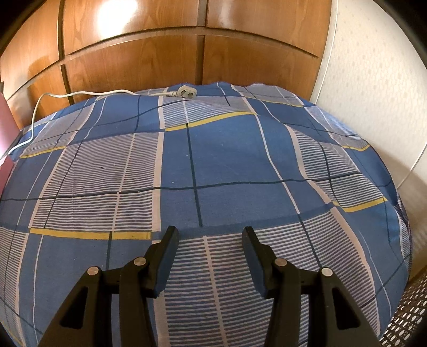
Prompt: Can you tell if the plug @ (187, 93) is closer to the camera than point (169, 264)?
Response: No.

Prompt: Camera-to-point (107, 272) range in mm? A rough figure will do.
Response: Maybe 65 mm.

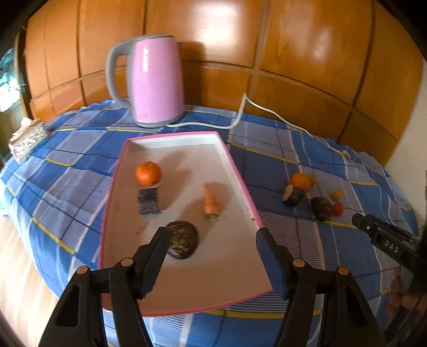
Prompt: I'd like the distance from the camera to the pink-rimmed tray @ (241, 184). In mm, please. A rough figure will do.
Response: Close to 228 mm.

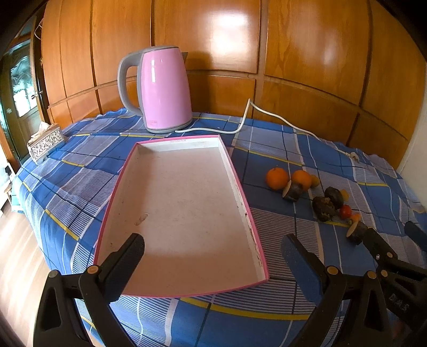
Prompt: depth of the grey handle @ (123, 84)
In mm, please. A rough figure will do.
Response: That's 314 mm.

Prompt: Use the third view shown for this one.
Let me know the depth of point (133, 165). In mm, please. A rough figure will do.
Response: About 294 mm.

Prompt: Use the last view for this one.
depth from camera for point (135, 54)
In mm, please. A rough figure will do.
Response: Depth: 273 mm.

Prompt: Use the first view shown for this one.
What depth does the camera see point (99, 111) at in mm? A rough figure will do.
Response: It's 253 mm away.

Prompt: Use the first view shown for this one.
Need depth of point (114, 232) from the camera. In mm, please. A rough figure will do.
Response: I'd say 118 mm.

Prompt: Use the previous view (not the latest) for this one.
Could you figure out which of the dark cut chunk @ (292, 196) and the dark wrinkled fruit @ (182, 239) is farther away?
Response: The farther one is the dark cut chunk.

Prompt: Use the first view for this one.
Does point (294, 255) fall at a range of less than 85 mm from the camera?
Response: No.

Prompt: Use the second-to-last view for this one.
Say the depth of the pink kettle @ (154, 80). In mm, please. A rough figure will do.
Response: 302 mm.

